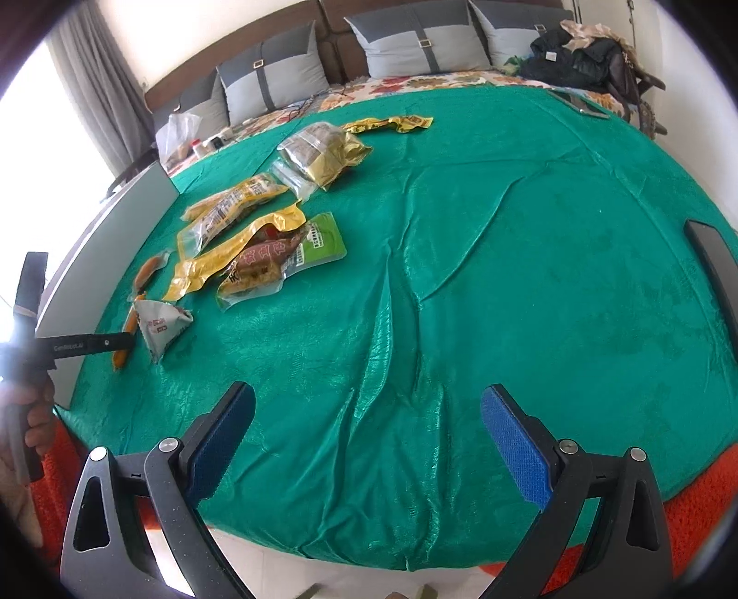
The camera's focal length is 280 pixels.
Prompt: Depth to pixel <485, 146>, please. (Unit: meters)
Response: Close to 0.278 m.

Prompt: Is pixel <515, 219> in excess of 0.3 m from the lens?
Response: no

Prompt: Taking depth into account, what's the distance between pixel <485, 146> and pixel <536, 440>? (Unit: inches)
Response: Looks like 12.7 in.

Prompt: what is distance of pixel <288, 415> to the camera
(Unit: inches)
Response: Estimated at 6.2 in.

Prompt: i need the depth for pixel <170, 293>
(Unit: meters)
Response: The depth is 0.245 m.

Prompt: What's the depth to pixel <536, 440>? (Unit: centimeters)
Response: The depth is 6.8 cm.

